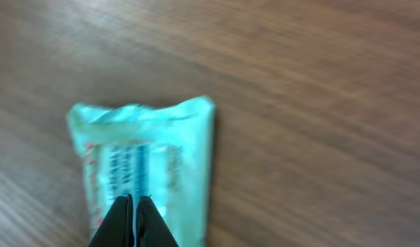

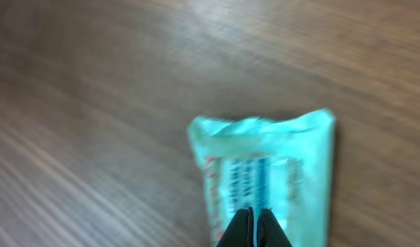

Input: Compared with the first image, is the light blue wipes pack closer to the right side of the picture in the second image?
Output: Yes
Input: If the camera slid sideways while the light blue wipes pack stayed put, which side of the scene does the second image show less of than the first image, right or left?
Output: Right
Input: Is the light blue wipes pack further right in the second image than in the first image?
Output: Yes
